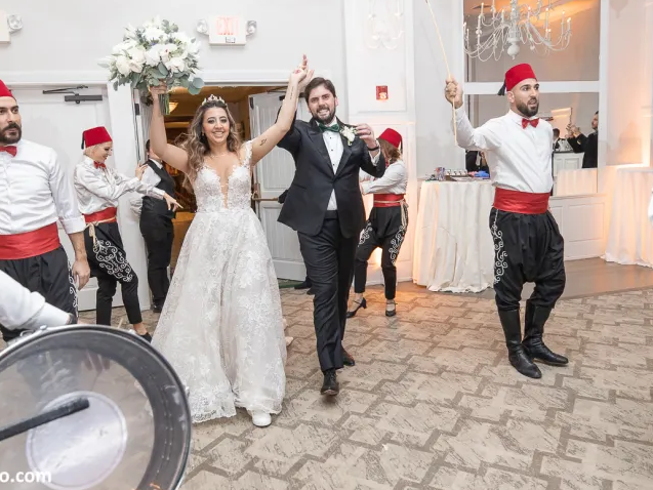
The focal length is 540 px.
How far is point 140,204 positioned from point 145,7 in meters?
1.81

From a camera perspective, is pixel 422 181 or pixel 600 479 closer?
pixel 600 479

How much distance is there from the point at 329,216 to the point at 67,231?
145cm

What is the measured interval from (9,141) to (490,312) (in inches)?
147

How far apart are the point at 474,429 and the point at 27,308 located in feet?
7.18

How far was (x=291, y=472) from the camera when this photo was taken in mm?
2327

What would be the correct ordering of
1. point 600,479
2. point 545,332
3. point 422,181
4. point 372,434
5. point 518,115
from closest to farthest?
1. point 600,479
2. point 372,434
3. point 518,115
4. point 545,332
5. point 422,181

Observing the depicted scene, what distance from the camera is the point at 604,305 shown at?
4.64 meters

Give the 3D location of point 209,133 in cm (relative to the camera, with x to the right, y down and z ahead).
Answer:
(-63, -60, 286)

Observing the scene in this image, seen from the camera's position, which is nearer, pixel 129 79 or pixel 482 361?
pixel 129 79

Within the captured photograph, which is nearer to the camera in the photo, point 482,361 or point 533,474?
point 533,474

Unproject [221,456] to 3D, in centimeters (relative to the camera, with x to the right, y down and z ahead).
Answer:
(-48, 97, 246)

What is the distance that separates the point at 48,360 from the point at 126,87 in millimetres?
4439

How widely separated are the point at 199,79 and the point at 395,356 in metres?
2.17

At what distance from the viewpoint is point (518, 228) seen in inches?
127

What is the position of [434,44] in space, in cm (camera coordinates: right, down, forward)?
(118, -221, 585)

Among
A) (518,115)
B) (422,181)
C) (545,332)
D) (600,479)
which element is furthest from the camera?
(422,181)

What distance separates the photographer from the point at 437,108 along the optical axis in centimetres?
595

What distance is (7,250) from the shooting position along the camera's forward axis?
2.69 meters

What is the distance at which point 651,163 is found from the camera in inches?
251

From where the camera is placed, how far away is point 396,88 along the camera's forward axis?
5531 millimetres

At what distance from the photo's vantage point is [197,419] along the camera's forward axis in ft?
9.05

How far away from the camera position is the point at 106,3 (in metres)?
4.69
